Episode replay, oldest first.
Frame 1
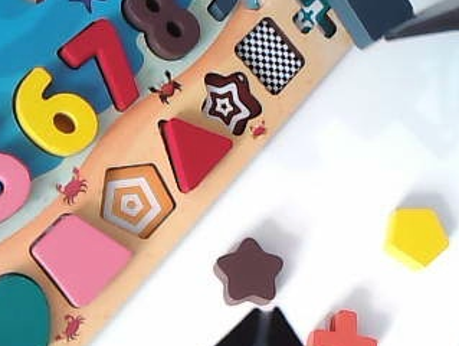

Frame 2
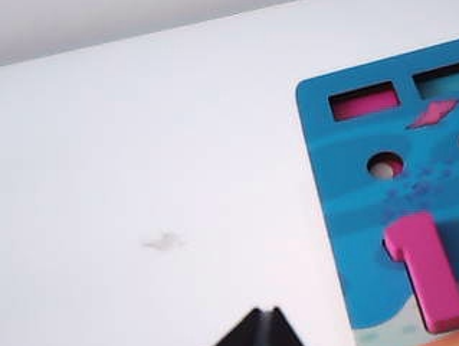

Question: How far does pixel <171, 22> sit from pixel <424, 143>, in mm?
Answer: About 337 millimeters.

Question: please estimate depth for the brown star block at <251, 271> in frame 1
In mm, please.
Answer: 331 millimeters, roughly.

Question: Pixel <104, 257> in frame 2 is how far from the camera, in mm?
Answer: It's 300 millimeters away.

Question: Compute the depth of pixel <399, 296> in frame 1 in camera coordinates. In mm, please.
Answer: The depth is 356 millimeters.

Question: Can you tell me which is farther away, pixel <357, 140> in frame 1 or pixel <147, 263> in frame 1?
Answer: Pixel <357, 140> in frame 1 is more distant.

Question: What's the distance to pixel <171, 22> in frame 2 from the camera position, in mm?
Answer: I'd say 524 millimeters.

